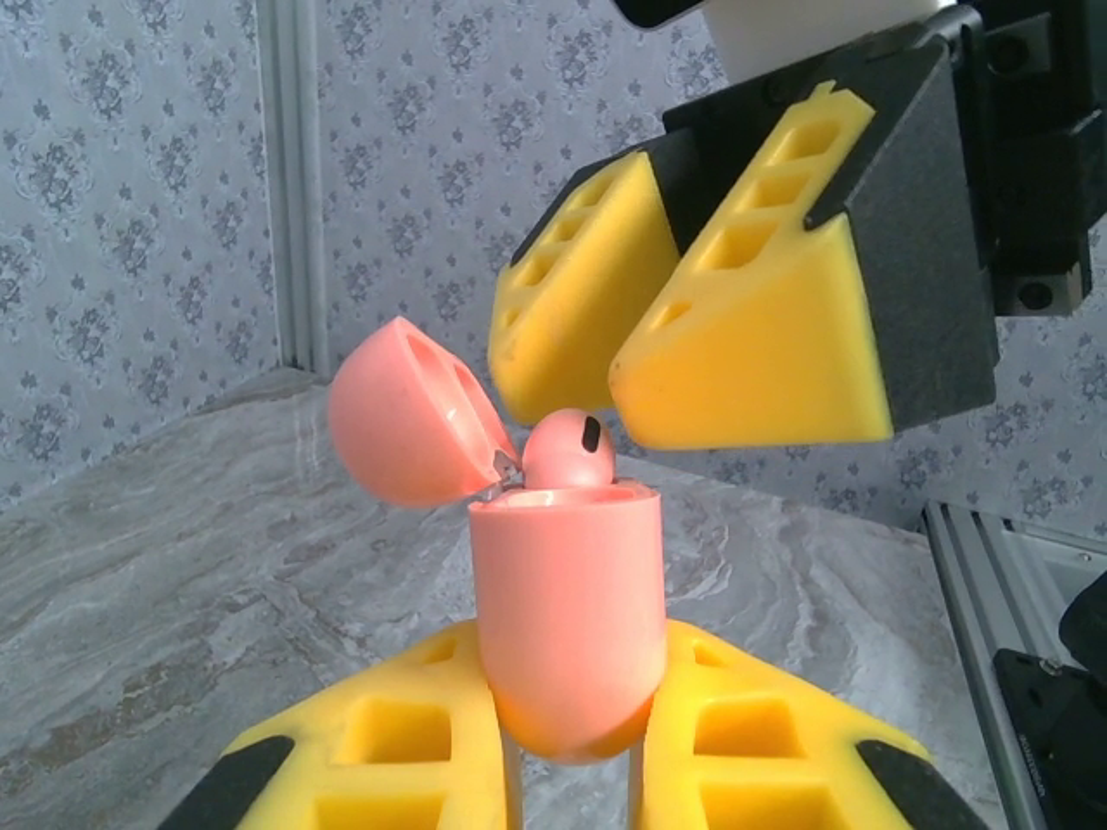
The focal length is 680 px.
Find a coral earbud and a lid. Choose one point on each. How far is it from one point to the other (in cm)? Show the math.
Coral earbud: at (571, 450), depth ≈ 7.8 cm
Lid: at (417, 427), depth ≈ 6.8 cm
Offset in the image plane ≈ 1.6 cm
Depth offset = 7.8 − 6.8 = 1.0 cm
Total distance = √(offset in the image plane² + depth offset²) = √(1.6² + 1.0²) = 1.9 cm
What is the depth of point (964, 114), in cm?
11.6
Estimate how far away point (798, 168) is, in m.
0.103
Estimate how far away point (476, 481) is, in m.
0.071
